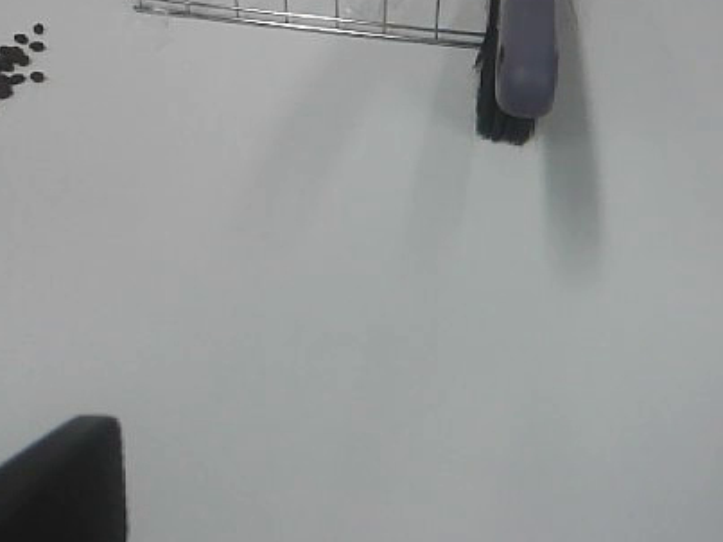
how far forward must the claw go to be level with the brush at pixel (519, 45)
Answer in metres. Just the number.
=> 0.307
Can you see if the brush at pixel (519, 45) is left of the fingertips? (Y/N)
=> N
